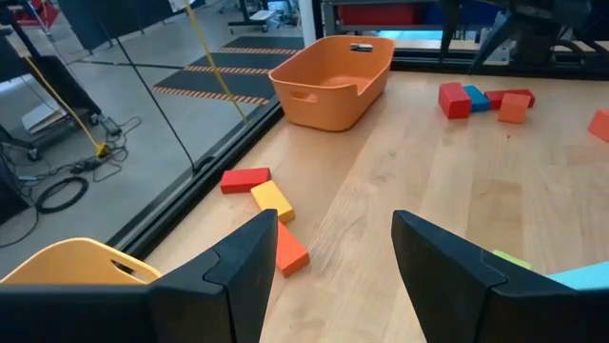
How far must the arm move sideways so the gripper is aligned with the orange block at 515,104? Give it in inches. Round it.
Approximately 11 inches right.
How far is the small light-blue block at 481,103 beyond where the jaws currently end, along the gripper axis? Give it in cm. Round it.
36 centimeters forward.
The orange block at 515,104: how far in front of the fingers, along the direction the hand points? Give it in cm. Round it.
Looks like 32 centimeters.
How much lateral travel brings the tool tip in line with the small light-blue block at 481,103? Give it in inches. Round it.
Just about 10 inches right.
